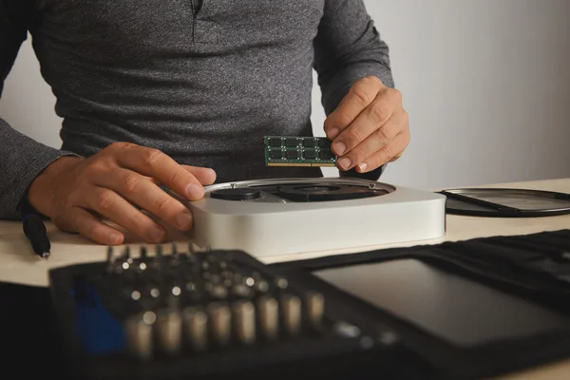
Next, the distance between the surface at column 388, row 261 and the ram memory module @ column 298, row 151. Tell me briefly.
Roughly 17.6 cm.
Next, the distance between the black round disc @ column 236, row 194 and the surface at column 270, row 122. Tell me briefly.
Roughly 31.8 cm.
Next, the distance between the surface at column 97, row 189 and the surface at column 225, row 134. Tell me briefly.
Roughly 29.9 cm.
